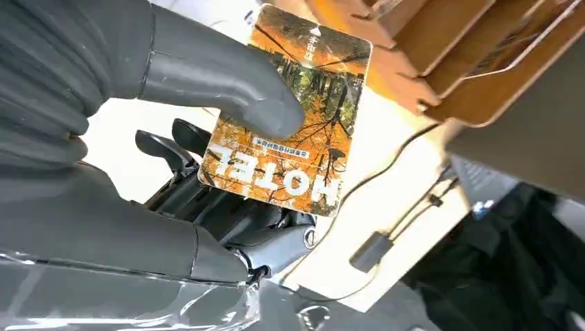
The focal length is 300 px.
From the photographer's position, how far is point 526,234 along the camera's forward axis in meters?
0.634

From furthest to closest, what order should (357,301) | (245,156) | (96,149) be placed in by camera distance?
(357,301), (96,149), (245,156)

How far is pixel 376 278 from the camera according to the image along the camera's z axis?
54.1 cm

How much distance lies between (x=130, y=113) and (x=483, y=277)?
73.5 centimetres

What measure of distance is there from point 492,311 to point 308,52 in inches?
27.80

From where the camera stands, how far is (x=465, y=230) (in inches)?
26.74

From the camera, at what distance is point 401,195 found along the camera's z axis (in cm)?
45.4

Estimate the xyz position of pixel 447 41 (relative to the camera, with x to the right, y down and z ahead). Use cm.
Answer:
(10.2, -8.4, 19.6)

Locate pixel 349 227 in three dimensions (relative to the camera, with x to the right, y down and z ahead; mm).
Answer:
(83, 88, 439)

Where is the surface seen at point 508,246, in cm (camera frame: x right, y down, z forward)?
(46.3, 16.9, 63.3)

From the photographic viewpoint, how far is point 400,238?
0.509 metres

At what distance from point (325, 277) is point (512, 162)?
30.0 cm

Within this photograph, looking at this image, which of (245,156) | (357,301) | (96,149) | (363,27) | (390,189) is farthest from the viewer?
(357,301)

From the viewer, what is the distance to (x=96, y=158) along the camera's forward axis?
259 millimetres

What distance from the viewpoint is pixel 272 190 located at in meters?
0.116

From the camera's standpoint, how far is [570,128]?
30.6 cm

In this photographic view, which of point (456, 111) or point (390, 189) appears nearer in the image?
point (456, 111)

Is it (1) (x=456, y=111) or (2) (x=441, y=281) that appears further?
(2) (x=441, y=281)

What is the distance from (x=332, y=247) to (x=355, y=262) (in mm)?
53

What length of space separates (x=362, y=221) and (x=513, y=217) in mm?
432

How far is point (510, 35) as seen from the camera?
190mm

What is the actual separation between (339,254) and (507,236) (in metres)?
0.434

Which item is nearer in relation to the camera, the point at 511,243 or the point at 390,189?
the point at 390,189
